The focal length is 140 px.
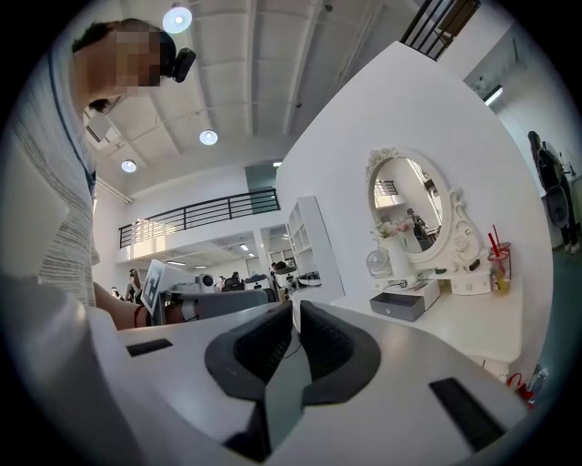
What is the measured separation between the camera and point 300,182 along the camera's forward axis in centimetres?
224.8

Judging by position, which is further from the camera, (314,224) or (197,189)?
(197,189)

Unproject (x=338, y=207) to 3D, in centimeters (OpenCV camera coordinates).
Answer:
(46.4, -26.4, 138.8)

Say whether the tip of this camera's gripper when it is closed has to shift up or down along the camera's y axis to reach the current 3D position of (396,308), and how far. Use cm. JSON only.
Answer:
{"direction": "down", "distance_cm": 24.9}

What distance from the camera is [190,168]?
3962 mm

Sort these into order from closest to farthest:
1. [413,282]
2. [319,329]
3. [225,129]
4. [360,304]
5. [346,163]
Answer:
[319,329], [413,282], [360,304], [346,163], [225,129]

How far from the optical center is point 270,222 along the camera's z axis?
13.399 feet

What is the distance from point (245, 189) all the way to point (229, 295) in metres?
4.912

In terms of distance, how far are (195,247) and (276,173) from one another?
3.433m

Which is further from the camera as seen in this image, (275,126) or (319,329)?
(275,126)

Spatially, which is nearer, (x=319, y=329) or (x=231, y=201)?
(x=319, y=329)

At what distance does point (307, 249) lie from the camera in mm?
1821

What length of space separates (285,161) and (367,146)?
2.377m

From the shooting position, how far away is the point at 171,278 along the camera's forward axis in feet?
0.447

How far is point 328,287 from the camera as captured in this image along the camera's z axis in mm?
1558

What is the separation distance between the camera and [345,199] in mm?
1257

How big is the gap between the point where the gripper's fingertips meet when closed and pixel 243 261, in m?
5.649

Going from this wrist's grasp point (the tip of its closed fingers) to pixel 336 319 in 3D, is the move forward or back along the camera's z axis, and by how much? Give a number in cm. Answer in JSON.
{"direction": "back", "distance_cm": 3.3}

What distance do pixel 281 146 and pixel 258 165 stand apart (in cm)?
113.2

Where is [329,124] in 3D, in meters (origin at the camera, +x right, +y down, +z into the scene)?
(0.348, -1.081, 1.130)

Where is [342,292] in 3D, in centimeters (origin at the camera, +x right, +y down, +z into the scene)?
(58.8, 73.1, 156.1)

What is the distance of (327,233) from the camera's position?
1.719 metres

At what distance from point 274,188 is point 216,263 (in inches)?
148.94

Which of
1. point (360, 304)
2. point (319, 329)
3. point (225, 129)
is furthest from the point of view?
point (225, 129)

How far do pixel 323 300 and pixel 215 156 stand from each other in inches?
217.17

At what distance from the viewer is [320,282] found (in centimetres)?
157.5

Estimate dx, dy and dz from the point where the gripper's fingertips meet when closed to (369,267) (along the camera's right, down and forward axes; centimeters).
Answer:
(52.0, 17.9, 74.8)
